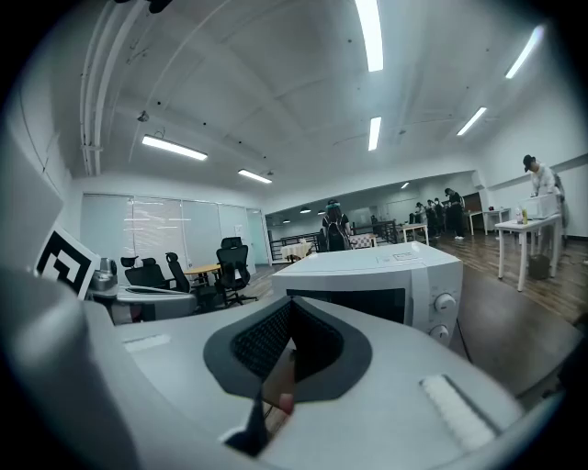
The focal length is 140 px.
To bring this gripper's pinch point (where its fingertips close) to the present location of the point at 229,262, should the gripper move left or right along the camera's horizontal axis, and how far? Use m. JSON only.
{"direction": "left", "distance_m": 1.018}

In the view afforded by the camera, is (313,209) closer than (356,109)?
No

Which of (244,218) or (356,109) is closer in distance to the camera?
(356,109)

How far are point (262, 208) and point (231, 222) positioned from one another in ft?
5.705

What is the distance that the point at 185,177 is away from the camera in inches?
117.05

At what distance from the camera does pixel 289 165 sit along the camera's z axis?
4.842 metres

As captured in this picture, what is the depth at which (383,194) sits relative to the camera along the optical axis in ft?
15.635

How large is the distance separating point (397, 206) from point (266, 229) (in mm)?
5185

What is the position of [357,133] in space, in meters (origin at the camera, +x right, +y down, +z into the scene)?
(1.796, -2.755, 3.269)

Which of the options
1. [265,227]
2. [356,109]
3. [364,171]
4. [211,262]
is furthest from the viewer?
[265,227]

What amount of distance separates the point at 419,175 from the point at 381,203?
5.577 feet

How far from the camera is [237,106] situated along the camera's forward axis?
2.100 meters

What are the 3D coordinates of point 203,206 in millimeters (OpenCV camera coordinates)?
(-2471, -673, 3371)

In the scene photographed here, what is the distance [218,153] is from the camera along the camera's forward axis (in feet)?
10.553

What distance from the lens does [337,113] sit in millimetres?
2602

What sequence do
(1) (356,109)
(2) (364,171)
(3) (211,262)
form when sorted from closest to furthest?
(1) (356,109), (3) (211,262), (2) (364,171)

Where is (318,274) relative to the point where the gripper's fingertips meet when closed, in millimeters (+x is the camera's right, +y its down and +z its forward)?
(63, 47, 205)

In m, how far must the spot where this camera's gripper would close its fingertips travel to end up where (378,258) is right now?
0.329

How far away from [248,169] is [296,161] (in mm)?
1674

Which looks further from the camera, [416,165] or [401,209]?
[401,209]

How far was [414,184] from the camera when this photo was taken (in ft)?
13.778

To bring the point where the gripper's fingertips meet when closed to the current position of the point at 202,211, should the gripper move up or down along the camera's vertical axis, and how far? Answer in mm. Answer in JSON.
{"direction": "up", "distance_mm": 569}

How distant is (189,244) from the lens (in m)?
2.874

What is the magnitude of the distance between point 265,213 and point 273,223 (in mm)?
682

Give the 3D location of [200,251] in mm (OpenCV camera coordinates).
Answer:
(-2335, 531, 3077)

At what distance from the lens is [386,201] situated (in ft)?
15.544

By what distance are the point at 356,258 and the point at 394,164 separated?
16.728ft
